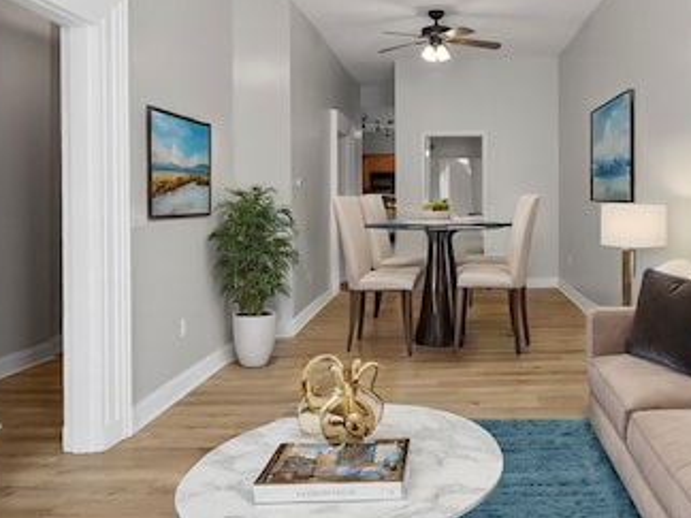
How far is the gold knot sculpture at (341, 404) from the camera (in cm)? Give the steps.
Endpoints: (334, 354), (334, 444)
Actual span ~ 25.4 cm
Span in pixels = 444 - 354 = 90 px
Focal length ~ 690 px
Distance = focal length * actual span / span in pixels = 690 * 25.4 / 90 = 194.7 cm
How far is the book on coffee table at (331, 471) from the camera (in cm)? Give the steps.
Endpoints: (253, 481), (406, 476)
Actual span ~ 37.5 cm
Span in pixels = sqrt((406 - 253)**2 + (481 - 476)**2) = 153 px
Distance = focal length * actual span / span in pixels = 690 * 37.5 / 153 = 169.1 cm
